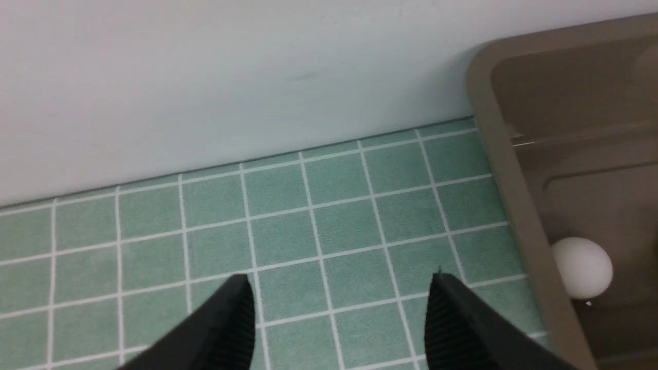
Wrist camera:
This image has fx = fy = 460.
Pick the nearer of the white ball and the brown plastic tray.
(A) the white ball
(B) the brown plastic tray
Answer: (A)
